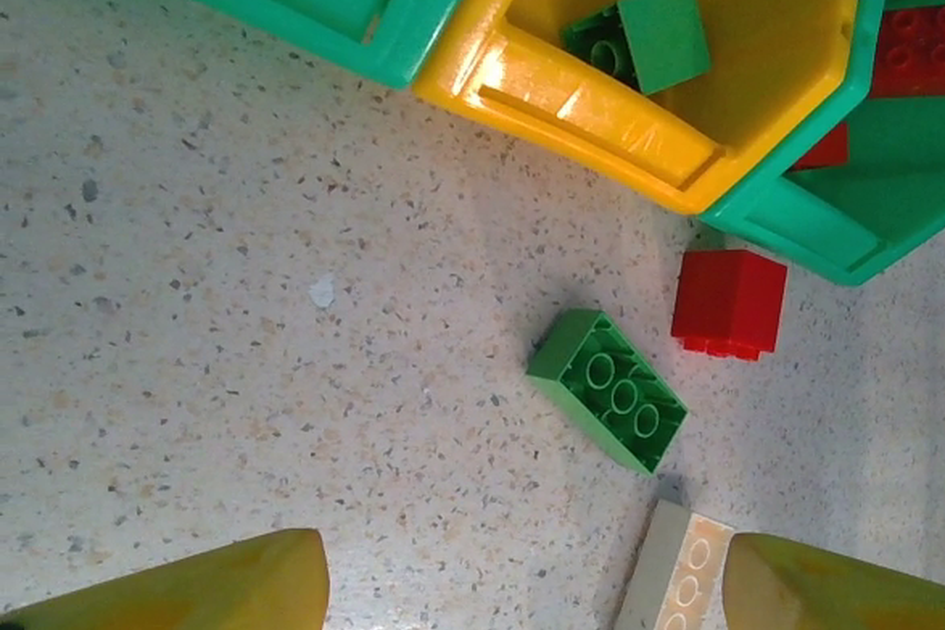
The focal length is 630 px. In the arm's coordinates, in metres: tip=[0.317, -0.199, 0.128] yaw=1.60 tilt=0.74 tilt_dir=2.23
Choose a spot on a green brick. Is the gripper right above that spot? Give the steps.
Green brick: pixel (609, 389)
Where the gripper would land: (293, 430)
Gap right in the picture ≈ 0.108 m
Gap up in the picture ≈ 0.006 m
Picture right, in the arm's axes = (cos(yaw), sin(yaw)) = (cos(1.60), sin(1.60)) = (-0.029, 1.000)
Picture up, in the arm's axes = (-sin(yaw), cos(yaw)) = (-1.000, -0.029)
Move = gap right × picture right + gap up × picture up = 0.108 × (-0.029, 1.000) + 0.006 × (-1.000, -0.029) = (-0.009, 0.108) m
Target = tip + move = (0.317, -0.199) + (-0.009, 0.108) = (0.308, -0.091) m
Distance to move = √((-0.009)² + 0.108²) = 0.108 m
Lined up (within 0.02 m)? 0.108 ≥ 0.02, so no
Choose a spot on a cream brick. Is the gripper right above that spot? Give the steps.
Cream brick: pixel (673, 582)
Where the gripper would land: (293, 430)
Gap right in the picture ≈ 0.147 m
Gap up in the picture ≈ -0.077 m
Picture right, in the arm's axes = (cos(yaw), sin(yaw)) = (cos(1.60), sin(1.60)) = (-0.029, 1.000)
Picture up, in the arm's axes = (-sin(yaw), cos(yaw)) = (-1.000, -0.029)
Move = gap right × picture right + gap up × picture up = 0.147 × (-0.029, 1.000) + (-0.077) × (-1.000, -0.029) = (0.073, 0.149) m
Target = tip + move = (0.317, -0.199) + (0.073, 0.149) = (0.390, -0.050) m
Distance to move = √(0.073² + 0.149²) = 0.166 m
Lined up (within 0.02 m)? 0.166 ≥ 0.02, so no
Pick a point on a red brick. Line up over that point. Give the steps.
Red brick: pixel (731, 303)
Where the gripper would land: (293, 430)
Gap right in the picture ≈ 0.166 m
Gap up in the picture ≈ 0.037 m
Picture right, in the arm's axes = (cos(yaw), sin(yaw)) = (cos(1.60), sin(1.60)) = (-0.029, 1.000)
Picture up, in the arm's axes = (-sin(yaw), cos(yaw)) = (-1.000, -0.029)
Move = gap right × picture right + gap up × picture up = 0.166 × (-0.029, 1.000) + 0.037 × (-1.000, -0.029) = (-0.042, 0.165) m
Target = tip + move = (0.317, -0.199) + (-0.042, 0.165) = (0.275, -0.034) m
Distance to move = √((-0.042)² + 0.165²) = 0.170 m
Lined up to begin with (within 0.02 m)? 0.170 ≥ 0.02, so no
